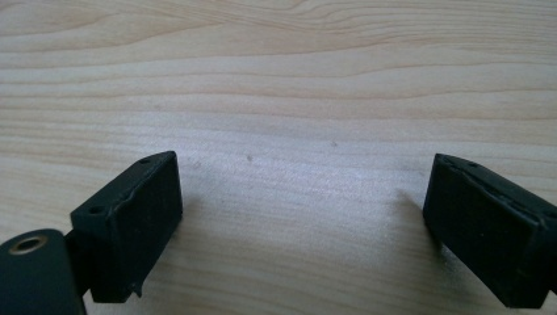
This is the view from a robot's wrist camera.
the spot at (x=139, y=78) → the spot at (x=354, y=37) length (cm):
10
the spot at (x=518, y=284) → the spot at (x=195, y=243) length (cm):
9
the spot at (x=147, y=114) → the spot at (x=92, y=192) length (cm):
4
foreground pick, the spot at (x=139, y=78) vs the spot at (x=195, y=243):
spot at (x=195, y=243)
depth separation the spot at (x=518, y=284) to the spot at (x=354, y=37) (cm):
8
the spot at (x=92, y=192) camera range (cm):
10
